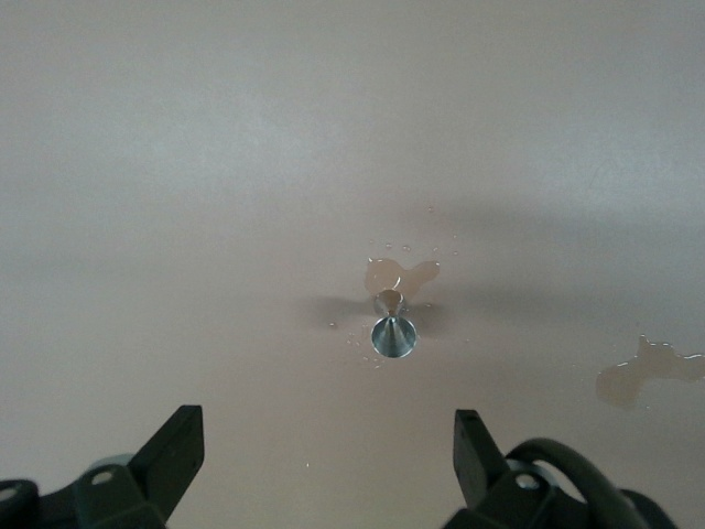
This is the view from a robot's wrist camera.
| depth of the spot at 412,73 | 504 millimetres |
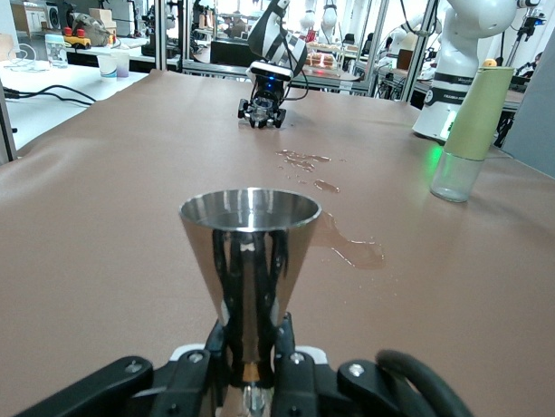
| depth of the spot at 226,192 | 132 millimetres |
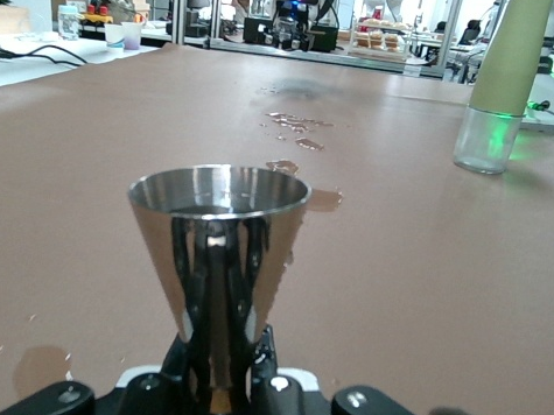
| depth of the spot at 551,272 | 395 millimetres |
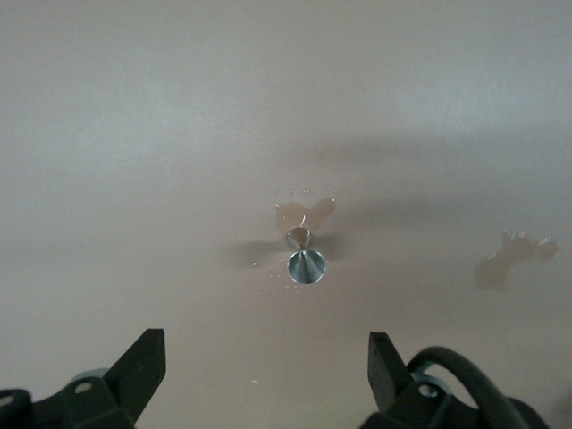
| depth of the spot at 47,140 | 497 millimetres |
